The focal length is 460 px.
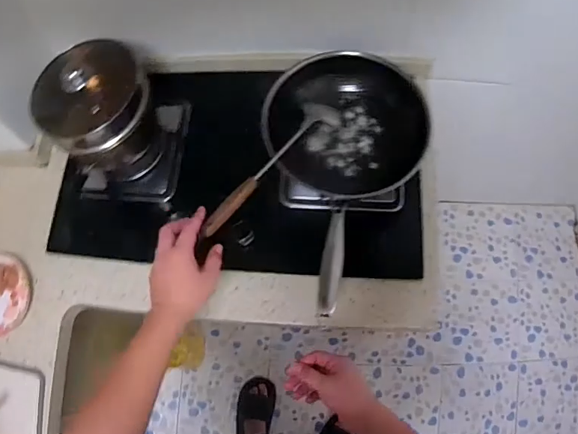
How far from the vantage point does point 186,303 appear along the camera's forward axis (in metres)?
0.56

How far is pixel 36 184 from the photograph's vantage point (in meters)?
0.94

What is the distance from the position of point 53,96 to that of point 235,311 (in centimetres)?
51.1

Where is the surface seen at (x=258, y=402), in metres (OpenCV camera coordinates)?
(-0.096, 0.625, 1.475)

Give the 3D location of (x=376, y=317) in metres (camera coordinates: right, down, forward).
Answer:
(0.165, 0.188, 0.848)

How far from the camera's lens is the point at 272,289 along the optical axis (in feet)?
2.74

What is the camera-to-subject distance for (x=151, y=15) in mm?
746

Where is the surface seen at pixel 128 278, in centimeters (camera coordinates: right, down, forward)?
(-31.5, 12.4, 87.0)

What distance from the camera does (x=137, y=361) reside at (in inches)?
18.70

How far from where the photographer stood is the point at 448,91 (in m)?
1.01

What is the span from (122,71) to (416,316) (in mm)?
691

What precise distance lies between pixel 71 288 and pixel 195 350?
0.76 meters

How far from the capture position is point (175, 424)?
1454 millimetres

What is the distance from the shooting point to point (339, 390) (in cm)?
56.3

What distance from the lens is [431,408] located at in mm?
1451
